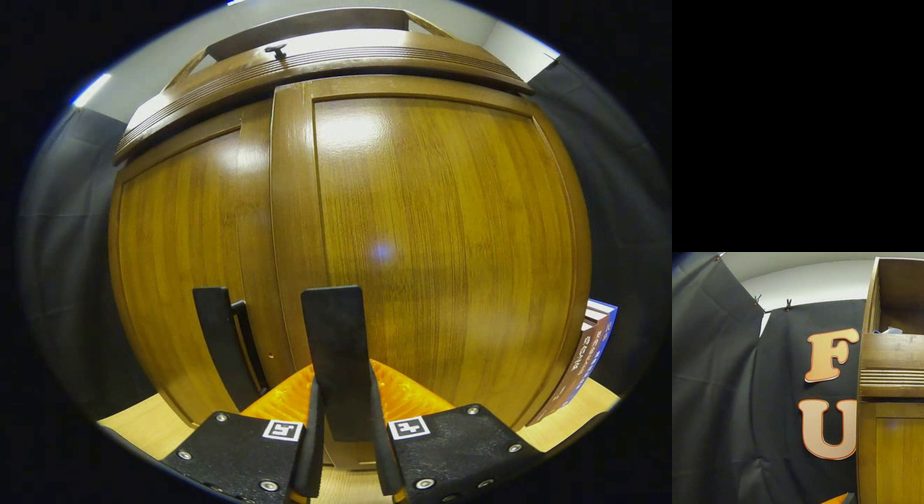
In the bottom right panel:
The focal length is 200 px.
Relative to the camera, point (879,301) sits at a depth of 71 centimeters.
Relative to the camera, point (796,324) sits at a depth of 118 centimeters.
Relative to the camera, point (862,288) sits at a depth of 116 centimeters.
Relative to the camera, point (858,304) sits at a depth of 107 centimeters.
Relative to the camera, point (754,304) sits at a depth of 115 centimeters.
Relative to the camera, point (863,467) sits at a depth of 31 centimeters.
